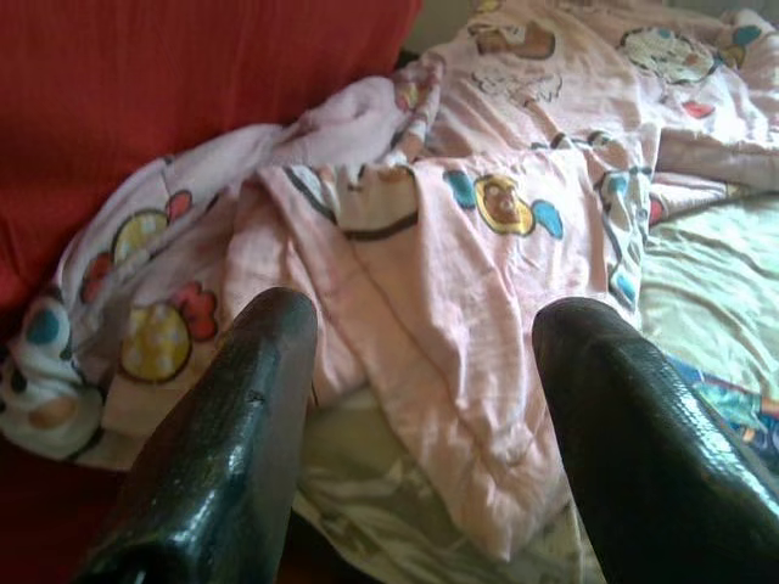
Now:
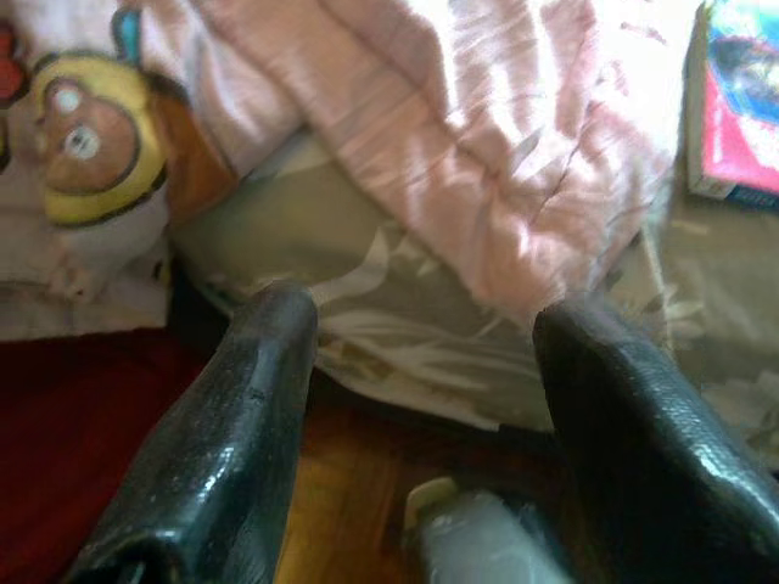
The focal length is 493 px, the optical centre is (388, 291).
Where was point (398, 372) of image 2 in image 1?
[384, 555]
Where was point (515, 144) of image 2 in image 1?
[495, 428]
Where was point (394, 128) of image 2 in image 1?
[422, 399]
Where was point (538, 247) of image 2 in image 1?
[499, 501]
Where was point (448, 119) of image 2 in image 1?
[457, 402]
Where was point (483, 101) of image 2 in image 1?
[481, 396]
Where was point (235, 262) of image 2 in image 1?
hidden
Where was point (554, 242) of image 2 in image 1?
[509, 500]
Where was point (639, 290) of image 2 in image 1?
[565, 542]
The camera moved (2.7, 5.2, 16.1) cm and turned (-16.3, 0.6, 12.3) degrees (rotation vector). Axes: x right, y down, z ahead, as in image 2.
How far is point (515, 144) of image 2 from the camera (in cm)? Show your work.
Match in image 1: (495, 428)
Lens distortion: small
Without the rotation = (495, 428) rotated by (16.3, -0.6, -12.3) degrees = (498, 261)
Shift in y = 261 − 144 = 117 px
Pixels from centre = 261 − 291 = -30 px
Depth = (focal length × move down − pixels from centre × move ahead) ÷ shift = (493 × 5.2 − (-30) × 16.1) ÷ 117 = (2563.6 − (-483)) ÷ 117 = 3046.6 ÷ 117 = 26.0 cm
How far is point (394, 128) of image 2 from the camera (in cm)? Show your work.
Match in image 1: (422, 399)
Lens distortion: small
Without the rotation = (422, 399) rotated by (16.3, -0.6, -12.3) degrees = (423, 249)
Shift in y = 249 − 128 = 121 px
Pixels from centre = 249 − 291 = -42 px
Depth = (focal length × move down − pixels from centre × move ahead) ÷ shift = (493 × 5.2 − (-42) × 16.1) ÷ 121 = (2563.6 − (-676.2)) ÷ 121 = 3239.8 ÷ 121 = 26.8 cm
